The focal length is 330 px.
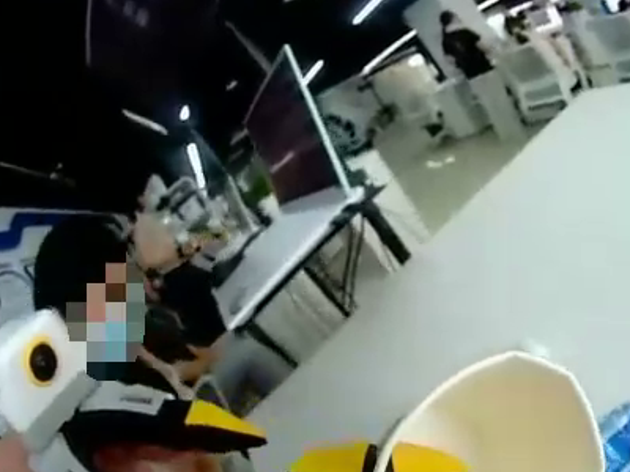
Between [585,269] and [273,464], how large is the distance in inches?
16.44

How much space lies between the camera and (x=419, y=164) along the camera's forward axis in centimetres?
392.9

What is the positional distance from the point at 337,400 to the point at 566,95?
2631mm

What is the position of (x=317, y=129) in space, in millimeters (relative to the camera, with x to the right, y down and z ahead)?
(0, -145, 440)

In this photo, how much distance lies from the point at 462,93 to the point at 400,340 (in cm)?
373.8

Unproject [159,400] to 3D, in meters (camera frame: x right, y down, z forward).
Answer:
(-0.102, 0.097, 0.175)

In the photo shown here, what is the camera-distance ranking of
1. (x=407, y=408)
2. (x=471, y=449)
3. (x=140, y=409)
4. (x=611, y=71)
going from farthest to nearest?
(x=611, y=71), (x=407, y=408), (x=140, y=409), (x=471, y=449)

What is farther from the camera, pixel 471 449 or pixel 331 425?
pixel 331 425

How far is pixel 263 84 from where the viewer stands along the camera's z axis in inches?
21.01

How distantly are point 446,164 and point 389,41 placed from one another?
215.1 cm

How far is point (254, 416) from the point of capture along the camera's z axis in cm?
44.6

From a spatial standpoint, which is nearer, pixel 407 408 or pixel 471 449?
pixel 471 449

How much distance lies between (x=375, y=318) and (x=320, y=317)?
133.2 centimetres

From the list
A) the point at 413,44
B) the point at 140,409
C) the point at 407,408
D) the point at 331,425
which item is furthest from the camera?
the point at 413,44

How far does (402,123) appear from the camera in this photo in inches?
169.87

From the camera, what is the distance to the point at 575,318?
0.736 ft

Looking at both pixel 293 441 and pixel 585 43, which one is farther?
pixel 585 43

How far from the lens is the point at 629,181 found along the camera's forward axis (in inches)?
11.75

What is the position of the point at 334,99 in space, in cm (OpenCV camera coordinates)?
(22.1, -196.3, 451.2)

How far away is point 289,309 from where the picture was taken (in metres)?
1.69

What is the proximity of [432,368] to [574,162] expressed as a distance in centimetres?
43.4

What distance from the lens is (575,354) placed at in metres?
0.20

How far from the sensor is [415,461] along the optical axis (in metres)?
0.07
